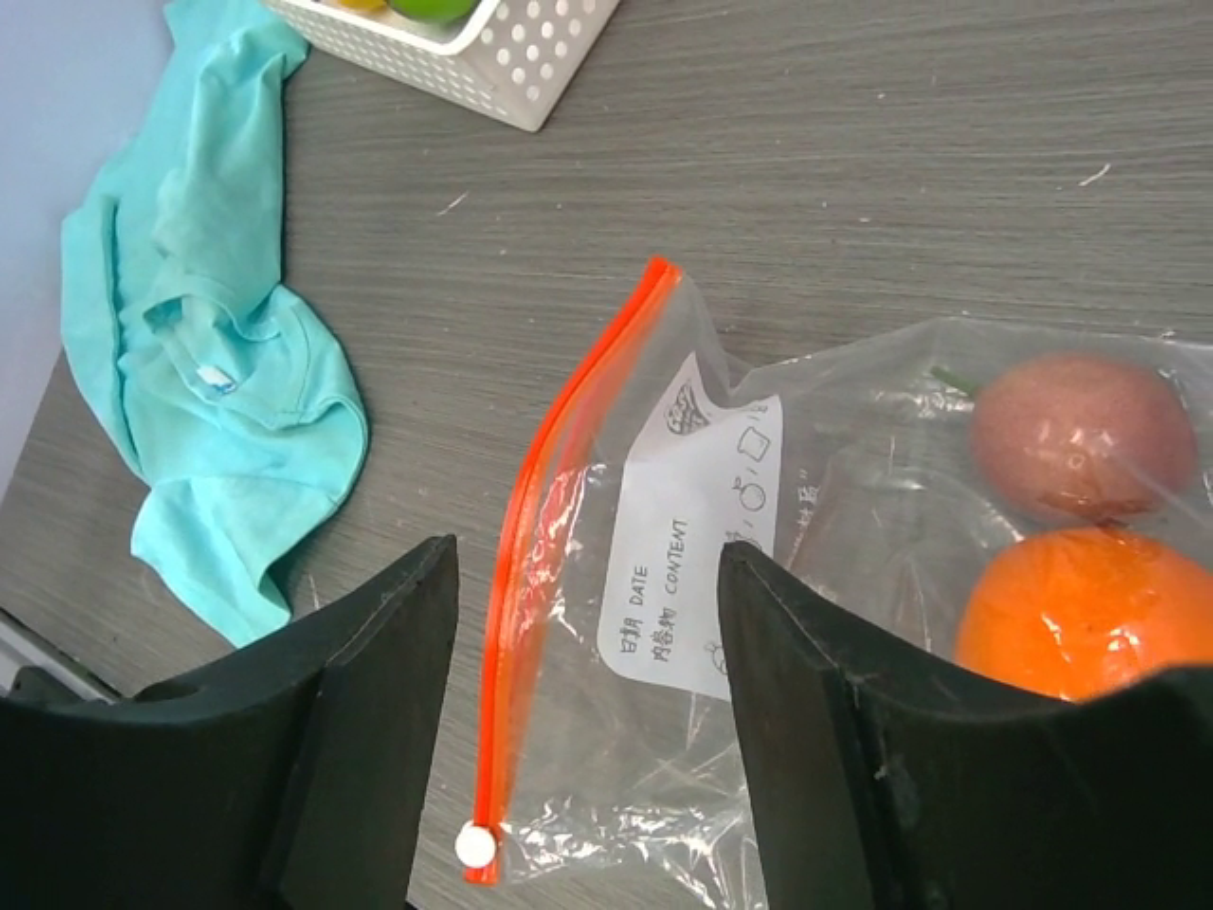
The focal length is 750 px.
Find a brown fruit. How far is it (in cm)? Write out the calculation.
Position in the image: (1081, 435)
Endpoints: (1084, 353), (1084, 518)
Size in pixels = 518 - 353 = 165 px
Actual size: about 5.3 cm
Distance from the camera = focal length * actual size / size in pixels = 750 * 5.3 / 165 = 24.1 cm
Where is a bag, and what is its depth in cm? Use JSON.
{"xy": [588, 626], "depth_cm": 24.5}
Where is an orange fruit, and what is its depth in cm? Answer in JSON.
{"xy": [1081, 611], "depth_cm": 20.6}
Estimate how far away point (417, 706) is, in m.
0.115
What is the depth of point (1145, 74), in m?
0.295
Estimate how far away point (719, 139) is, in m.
0.386
